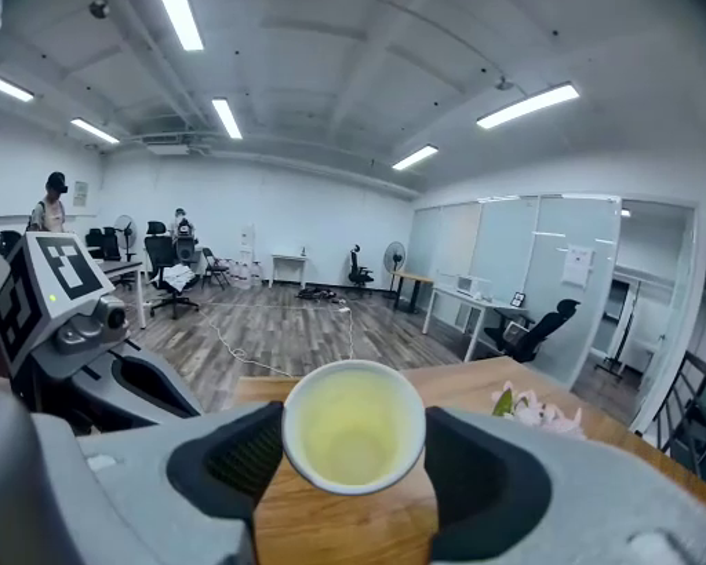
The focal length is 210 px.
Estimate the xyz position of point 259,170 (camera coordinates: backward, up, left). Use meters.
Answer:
(-4.371, 2.662, 2.149)

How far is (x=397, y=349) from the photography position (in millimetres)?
2453

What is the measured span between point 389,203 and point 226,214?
13.221 feet

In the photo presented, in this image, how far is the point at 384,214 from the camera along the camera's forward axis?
211.61 inches

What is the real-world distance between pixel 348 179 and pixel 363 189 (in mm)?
453

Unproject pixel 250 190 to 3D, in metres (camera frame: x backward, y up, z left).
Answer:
(-4.362, 2.152, 2.347)

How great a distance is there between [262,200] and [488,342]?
17.489ft

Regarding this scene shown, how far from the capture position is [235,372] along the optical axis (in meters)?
1.49

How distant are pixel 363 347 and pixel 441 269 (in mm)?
2817

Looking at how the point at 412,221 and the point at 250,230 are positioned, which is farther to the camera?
the point at 412,221

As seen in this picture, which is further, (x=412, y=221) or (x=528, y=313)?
(x=412, y=221)

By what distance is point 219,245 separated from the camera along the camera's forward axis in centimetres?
429.6

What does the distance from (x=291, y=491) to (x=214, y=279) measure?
494.6 centimetres

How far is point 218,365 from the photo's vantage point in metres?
1.52

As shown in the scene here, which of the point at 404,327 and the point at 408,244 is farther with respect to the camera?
the point at 408,244

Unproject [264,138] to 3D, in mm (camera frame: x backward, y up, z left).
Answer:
(-3937, 3205, 1922)

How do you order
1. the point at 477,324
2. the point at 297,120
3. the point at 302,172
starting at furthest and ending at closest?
the point at 302,172 → the point at 297,120 → the point at 477,324

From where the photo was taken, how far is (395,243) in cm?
550.8

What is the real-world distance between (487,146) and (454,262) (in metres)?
2.32

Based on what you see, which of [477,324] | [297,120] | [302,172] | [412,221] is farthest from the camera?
[412,221]

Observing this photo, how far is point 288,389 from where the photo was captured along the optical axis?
1.401 ft

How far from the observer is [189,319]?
2252mm

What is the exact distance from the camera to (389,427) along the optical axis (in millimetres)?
92
